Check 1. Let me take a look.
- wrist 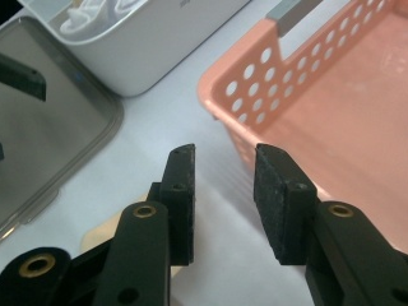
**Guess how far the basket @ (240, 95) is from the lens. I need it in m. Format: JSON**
{"estimate_m": 0.172}

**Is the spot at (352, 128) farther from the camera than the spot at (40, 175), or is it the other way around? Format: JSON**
{"estimate": "spot at (40, 175)"}

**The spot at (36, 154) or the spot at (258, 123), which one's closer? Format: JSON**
{"estimate": "spot at (258, 123)"}

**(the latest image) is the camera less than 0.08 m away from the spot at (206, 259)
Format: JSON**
{"estimate": false}

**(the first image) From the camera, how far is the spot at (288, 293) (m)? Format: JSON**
{"estimate_m": 0.168}

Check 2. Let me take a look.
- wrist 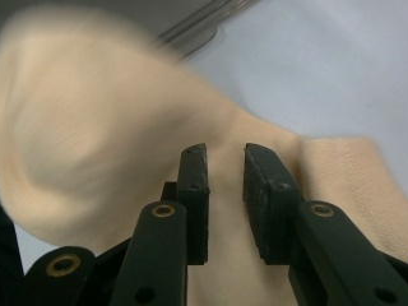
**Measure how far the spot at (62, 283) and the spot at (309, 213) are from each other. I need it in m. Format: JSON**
{"estimate_m": 0.056}

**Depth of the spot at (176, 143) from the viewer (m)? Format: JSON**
{"estimate_m": 0.115}

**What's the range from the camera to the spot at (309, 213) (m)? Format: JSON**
{"estimate_m": 0.068}

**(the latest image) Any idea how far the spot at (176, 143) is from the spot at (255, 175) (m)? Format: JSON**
{"estimate_m": 0.042}

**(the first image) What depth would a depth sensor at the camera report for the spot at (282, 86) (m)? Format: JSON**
{"estimate_m": 0.196}

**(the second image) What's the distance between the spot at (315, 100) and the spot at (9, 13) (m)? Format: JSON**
{"estimate_m": 0.214}

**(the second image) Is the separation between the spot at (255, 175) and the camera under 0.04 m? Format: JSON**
{"estimate": false}

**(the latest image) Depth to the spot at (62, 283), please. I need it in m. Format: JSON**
{"estimate_m": 0.051}

